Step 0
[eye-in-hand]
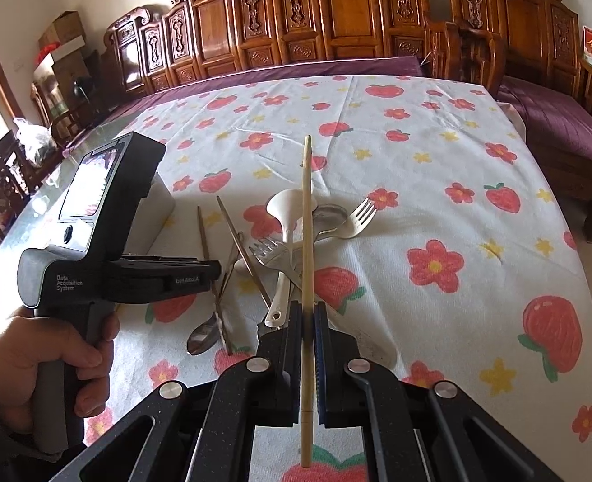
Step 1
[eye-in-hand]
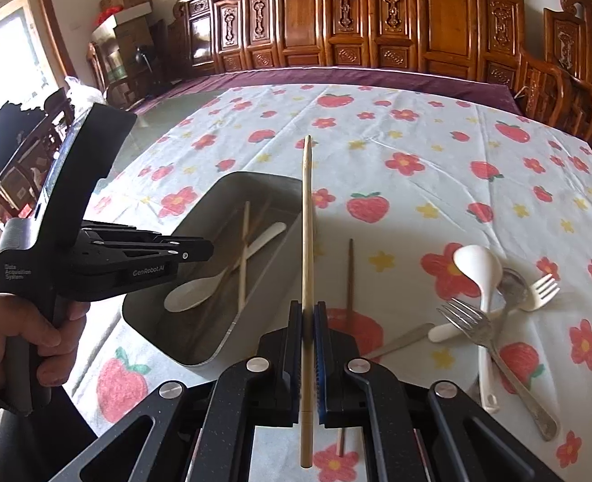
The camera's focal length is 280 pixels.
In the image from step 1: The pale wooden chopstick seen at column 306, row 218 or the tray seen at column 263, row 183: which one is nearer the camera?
the pale wooden chopstick

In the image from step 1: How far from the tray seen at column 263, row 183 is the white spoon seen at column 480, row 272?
24.5 centimeters

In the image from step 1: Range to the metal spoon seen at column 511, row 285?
20.7 centimeters

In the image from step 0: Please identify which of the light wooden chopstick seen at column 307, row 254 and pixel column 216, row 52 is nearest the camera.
the light wooden chopstick seen at column 307, row 254

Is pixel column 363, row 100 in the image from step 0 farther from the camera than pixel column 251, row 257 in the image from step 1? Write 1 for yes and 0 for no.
1

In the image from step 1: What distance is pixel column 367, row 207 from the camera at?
31.6 centimeters

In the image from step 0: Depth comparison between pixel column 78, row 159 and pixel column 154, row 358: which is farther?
pixel column 78, row 159

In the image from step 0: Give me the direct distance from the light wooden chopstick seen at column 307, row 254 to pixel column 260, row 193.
21.0 centimeters

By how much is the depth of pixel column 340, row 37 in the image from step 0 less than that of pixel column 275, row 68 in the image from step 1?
23.6 centimeters

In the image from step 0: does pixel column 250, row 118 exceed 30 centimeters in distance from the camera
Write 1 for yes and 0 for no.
1

